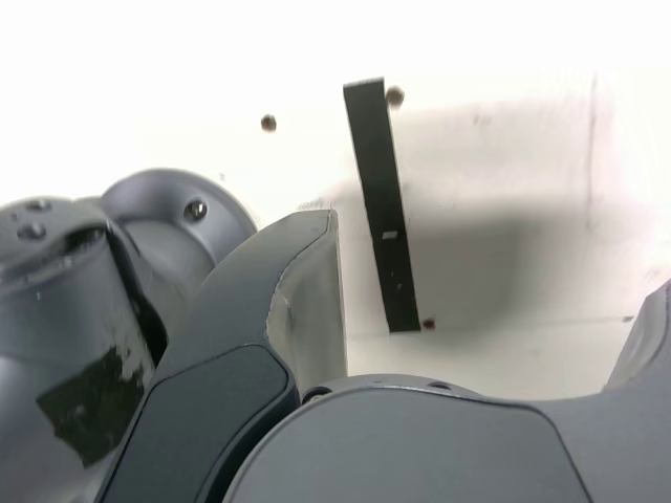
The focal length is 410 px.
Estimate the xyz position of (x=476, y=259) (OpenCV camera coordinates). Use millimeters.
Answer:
(80, 4, 227)

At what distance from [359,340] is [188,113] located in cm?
16.7

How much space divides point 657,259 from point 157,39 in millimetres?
278

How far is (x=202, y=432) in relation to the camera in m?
0.062

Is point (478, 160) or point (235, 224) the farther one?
point (235, 224)

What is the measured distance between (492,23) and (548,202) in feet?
0.296

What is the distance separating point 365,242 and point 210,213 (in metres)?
0.087

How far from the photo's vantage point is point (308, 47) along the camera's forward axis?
7.48 inches

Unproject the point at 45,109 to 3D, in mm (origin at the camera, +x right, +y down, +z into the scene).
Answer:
(-158, -78, 223)

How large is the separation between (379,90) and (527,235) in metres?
0.109

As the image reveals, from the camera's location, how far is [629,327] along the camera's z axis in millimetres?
233

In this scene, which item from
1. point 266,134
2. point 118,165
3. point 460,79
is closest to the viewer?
point 460,79

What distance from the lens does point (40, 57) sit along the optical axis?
0.210 m

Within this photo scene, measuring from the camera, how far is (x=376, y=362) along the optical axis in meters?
0.271

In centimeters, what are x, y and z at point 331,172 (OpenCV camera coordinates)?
(0.0, -4.2, 21.6)

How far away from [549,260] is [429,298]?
6.8cm

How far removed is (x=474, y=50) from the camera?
18.1 centimetres

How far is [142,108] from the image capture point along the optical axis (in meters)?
0.215

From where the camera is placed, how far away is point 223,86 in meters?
0.204

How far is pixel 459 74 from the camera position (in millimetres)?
186

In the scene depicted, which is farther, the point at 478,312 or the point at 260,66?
the point at 478,312

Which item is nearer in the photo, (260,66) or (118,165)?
(260,66)

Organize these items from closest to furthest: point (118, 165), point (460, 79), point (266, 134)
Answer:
point (460, 79) → point (266, 134) → point (118, 165)
